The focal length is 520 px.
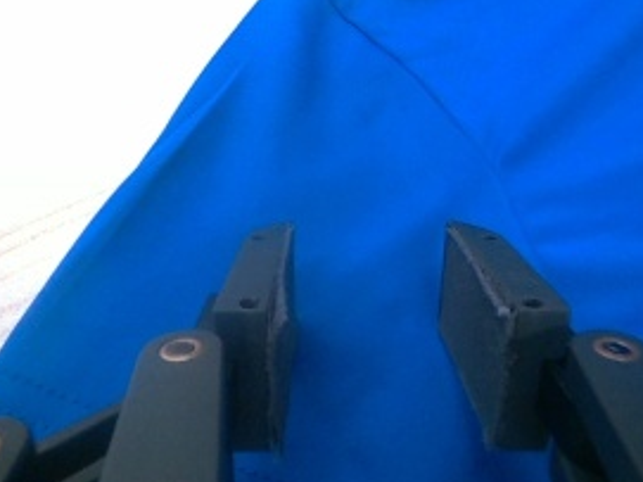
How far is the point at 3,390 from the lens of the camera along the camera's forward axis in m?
0.09

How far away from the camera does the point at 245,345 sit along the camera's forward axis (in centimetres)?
7.2

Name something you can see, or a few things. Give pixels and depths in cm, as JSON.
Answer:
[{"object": "blue cloth", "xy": [554, 115], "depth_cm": 13.6}]

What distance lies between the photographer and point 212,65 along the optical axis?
13.8 centimetres

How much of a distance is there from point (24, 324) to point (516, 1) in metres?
0.16

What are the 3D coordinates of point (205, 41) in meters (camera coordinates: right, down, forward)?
(-0.033, -0.057, 0.147)

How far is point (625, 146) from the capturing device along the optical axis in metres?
0.13

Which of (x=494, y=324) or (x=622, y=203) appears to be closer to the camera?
(x=494, y=324)

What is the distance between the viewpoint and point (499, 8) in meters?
0.16

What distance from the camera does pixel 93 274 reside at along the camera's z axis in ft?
0.32

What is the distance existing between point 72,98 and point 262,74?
53mm

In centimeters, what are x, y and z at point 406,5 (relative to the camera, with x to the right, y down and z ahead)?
(2.6, -7.3, 15.8)

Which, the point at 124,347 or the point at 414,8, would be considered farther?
the point at 414,8

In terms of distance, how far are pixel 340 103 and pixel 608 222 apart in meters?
0.07

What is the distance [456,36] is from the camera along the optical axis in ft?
0.50

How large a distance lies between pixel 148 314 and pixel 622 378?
0.08m

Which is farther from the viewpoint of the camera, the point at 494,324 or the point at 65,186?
the point at 65,186

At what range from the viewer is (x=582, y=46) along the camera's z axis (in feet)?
0.49
